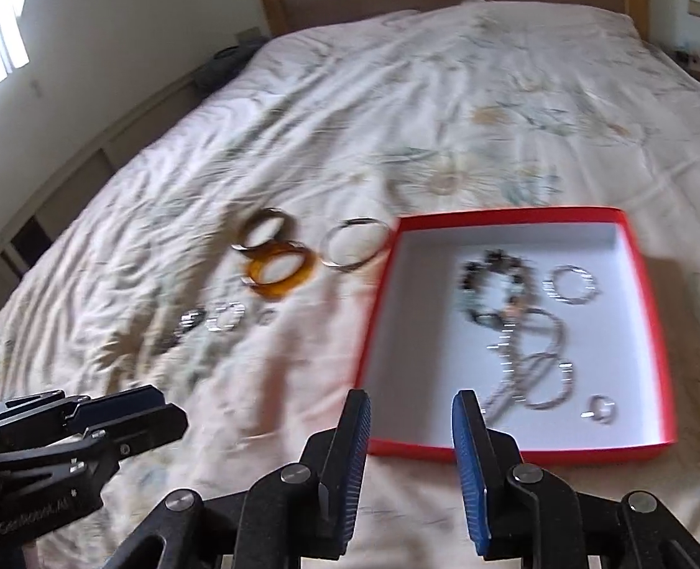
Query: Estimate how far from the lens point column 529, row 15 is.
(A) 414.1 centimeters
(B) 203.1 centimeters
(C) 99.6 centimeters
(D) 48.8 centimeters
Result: (C)
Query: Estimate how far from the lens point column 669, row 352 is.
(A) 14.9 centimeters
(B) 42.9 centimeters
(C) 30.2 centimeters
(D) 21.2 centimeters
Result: (D)
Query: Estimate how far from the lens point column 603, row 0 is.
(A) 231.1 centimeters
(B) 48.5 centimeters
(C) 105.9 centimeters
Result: (C)
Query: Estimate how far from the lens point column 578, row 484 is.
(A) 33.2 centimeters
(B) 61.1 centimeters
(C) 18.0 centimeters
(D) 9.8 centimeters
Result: (C)
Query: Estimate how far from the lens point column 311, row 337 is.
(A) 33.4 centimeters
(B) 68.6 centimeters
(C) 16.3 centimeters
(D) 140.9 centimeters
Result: (A)
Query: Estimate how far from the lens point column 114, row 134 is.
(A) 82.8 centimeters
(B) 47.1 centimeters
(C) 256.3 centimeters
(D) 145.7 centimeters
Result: (D)
